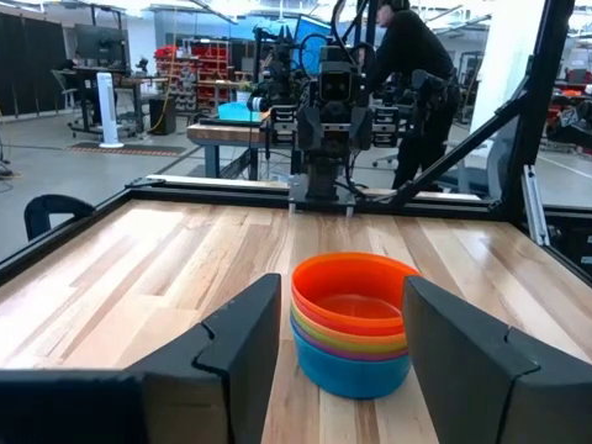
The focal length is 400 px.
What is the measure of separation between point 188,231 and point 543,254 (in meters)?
0.558

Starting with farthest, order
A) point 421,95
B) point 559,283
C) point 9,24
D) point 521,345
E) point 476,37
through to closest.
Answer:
point 9,24
point 476,37
point 421,95
point 559,283
point 521,345

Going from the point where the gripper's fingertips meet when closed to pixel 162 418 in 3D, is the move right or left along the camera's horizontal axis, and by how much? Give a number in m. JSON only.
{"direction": "left", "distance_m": 0.029}

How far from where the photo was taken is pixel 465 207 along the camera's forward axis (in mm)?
752

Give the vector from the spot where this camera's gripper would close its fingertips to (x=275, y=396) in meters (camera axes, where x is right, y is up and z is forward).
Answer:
(-0.031, -0.123, 0.217)

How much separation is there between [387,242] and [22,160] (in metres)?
4.791

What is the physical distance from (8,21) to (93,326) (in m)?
5.725

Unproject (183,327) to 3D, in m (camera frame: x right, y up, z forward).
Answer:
(-0.113, -0.106, 0.405)

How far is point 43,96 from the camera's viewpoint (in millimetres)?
5145

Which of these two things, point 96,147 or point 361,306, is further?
point 96,147

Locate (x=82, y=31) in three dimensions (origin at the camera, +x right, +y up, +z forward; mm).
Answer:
(-2569, 2295, 4893)

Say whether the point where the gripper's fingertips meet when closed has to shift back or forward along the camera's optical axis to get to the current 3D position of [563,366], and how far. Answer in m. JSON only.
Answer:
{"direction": "back", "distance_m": 0.051}

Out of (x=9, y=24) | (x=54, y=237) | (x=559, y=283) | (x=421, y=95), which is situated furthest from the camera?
(x=9, y=24)

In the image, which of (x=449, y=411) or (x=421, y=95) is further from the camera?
(x=421, y=95)

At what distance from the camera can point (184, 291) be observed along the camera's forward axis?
1.538 feet

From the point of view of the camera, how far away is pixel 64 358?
359 mm

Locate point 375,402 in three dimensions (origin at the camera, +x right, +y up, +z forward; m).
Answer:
(0.065, -0.148, 0.322)

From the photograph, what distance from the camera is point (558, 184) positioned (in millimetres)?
3576

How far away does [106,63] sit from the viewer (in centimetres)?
501.2

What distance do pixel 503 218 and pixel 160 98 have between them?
5.152m

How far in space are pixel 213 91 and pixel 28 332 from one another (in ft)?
16.659

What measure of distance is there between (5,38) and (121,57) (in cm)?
119.2

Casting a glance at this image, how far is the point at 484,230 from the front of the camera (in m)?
0.690

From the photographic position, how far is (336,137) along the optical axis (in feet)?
1.962

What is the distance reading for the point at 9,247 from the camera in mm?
2460

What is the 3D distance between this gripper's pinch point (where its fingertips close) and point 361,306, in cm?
27.7

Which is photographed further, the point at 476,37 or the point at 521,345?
the point at 476,37
